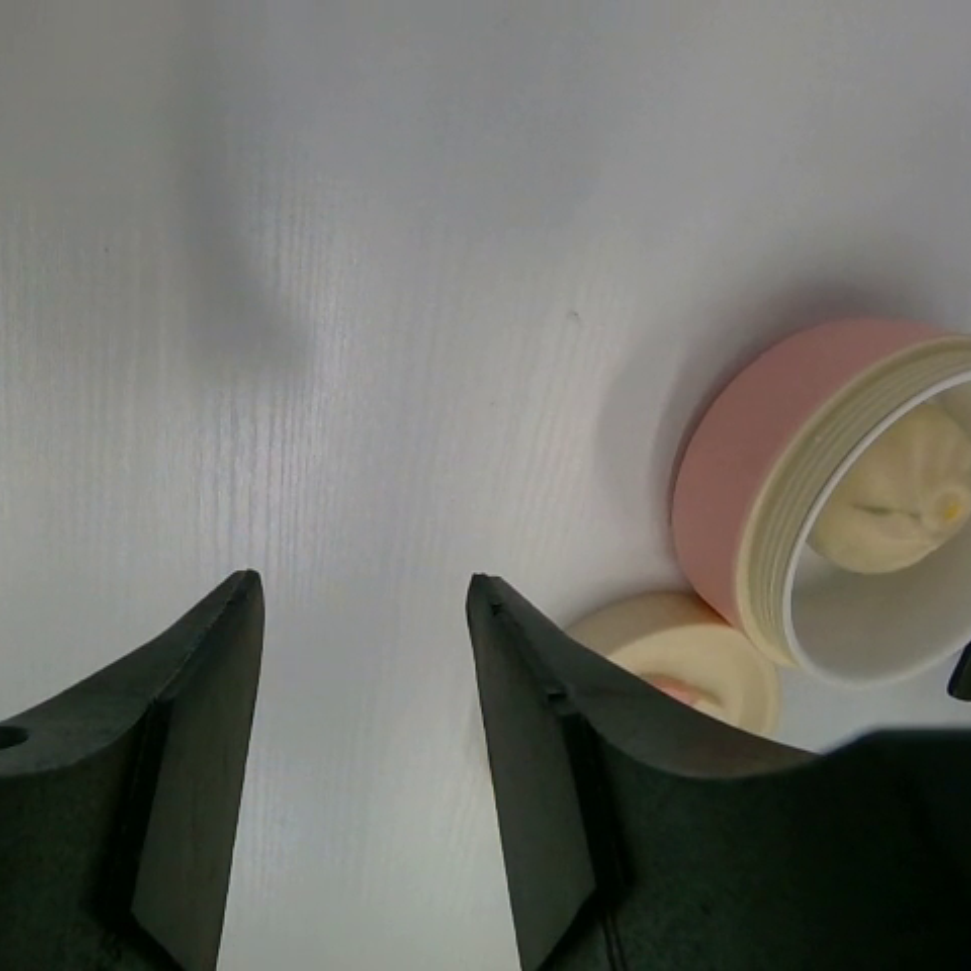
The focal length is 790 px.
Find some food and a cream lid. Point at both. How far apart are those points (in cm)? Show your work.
Food: pixel (907, 494), depth ~ 23.9 cm
Cream lid: pixel (668, 638), depth ~ 27.5 cm
Difference across the image ~ 7.9 cm
Depth difference = 27.5 - 23.9 = 3.6 cm
Distance = sqrt(difference across the image**2 + depth difference**2) = sqrt(7.9**2 + 3.6**2) = 8.7 cm
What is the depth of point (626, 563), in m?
0.277
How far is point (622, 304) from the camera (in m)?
0.233
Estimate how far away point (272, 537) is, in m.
0.231
